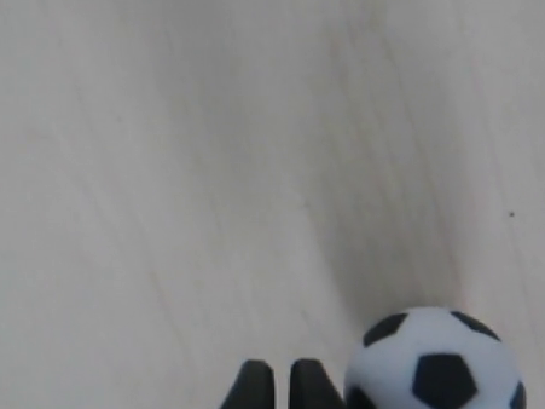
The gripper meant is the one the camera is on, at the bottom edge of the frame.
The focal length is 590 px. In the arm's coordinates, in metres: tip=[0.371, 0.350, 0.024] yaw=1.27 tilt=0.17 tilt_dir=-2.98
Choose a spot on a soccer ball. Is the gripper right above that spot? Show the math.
Soccer ball: pixel (434, 387)
Where the gripper would land: (287, 365)
Error right in the picture ≈ 0.027 m
Error up in the picture ≈ 0.011 m, after correcting for the viewing angle (in raw pixels, the point is below the landing spot)
Picture right, in the arm's axes = (cos(yaw), sin(yaw)) = (cos(1.27), sin(1.27)) = (0.296, 0.955)
Picture up, in the arm's axes = (-sin(yaw), cos(yaw)) = (-0.955, 0.296)
Move = error right × picture right + error up × picture up = 0.027 × (0.296, 0.955) + 0.011 × (-0.955, 0.296) = (-0.003, 0.029) m
Goal = tip + move = (0.371, 0.350) + (-0.003, 0.029) = (0.368, 0.379) m
Length of the move = √((-0.003)² + 0.029²) = 0.029 m
Lined up (within 0.02 m)? 0.029 ≥ 0.02, so no
